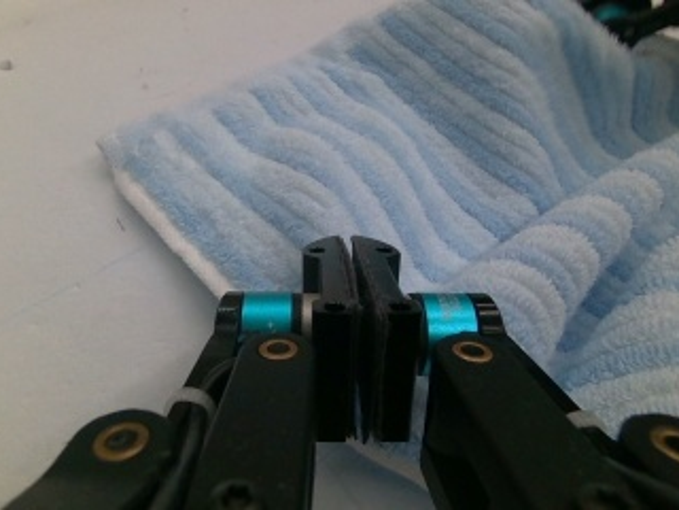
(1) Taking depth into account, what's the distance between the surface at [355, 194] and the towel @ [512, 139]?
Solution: 7.0 cm
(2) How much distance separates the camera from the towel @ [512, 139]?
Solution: 18.0 cm
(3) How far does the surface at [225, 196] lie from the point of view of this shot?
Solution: 14.6 cm
